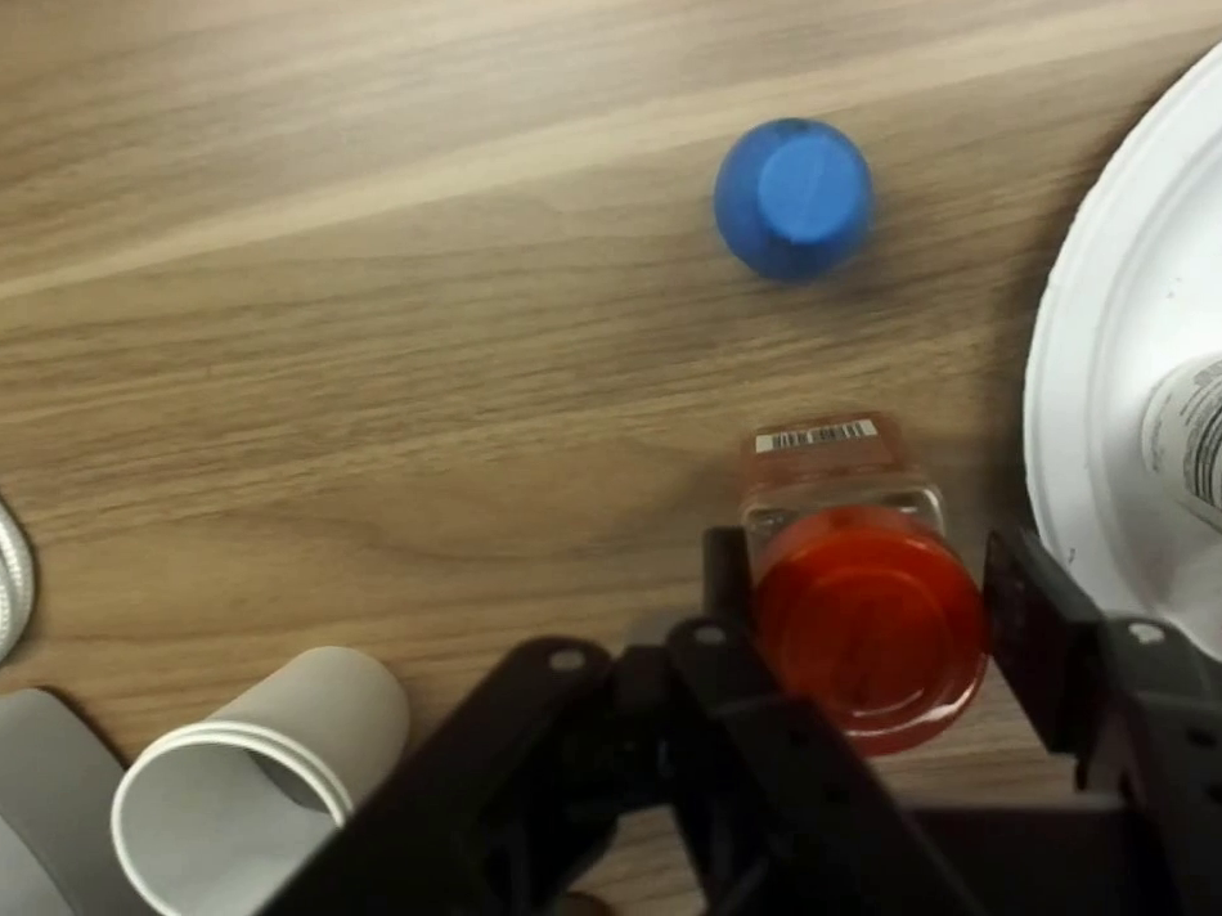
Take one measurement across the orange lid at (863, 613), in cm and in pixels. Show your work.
True size ≈ 4.4 cm
Edge pixels: (782, 532), (961, 711)
Apparent size = √((961 − 782)² + (711 − 532)²) = 253 px
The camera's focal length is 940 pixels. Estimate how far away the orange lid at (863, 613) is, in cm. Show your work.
Distance from the camera = focal length × true size ÷ apparent size = 940 × 4.4 ÷ 253 = 16.3 cm
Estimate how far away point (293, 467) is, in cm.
28.1
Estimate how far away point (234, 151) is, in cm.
25.9
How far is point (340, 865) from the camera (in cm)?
8.5
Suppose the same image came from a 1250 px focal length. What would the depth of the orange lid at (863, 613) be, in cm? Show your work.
Distance from the camera = focal length × true size ÷ apparent size = 1250 × 4.4 ÷ 253 = 21.7 cm
